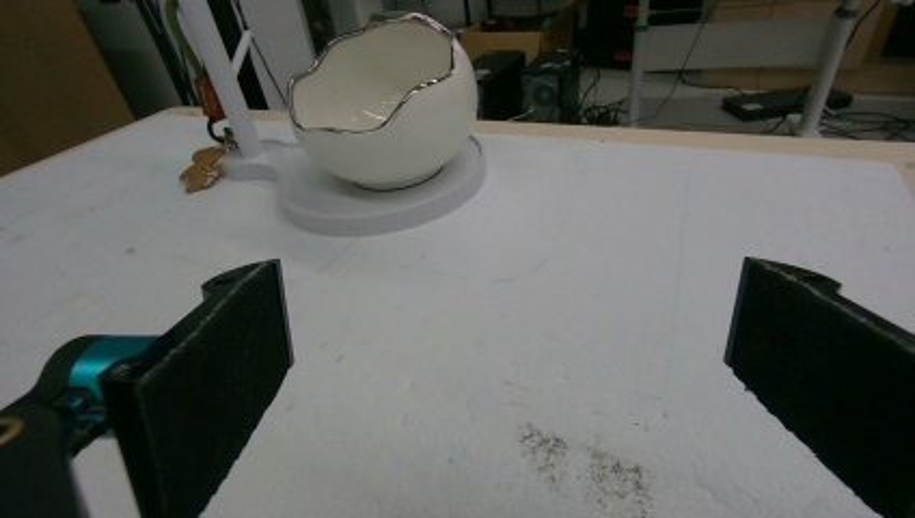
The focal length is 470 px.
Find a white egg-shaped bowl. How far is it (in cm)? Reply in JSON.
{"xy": [383, 100], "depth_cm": 38.0}
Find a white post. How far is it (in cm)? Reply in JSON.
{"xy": [203, 42], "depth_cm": 37.2}
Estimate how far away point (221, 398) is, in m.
0.07
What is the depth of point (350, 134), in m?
0.29
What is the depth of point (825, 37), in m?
1.39
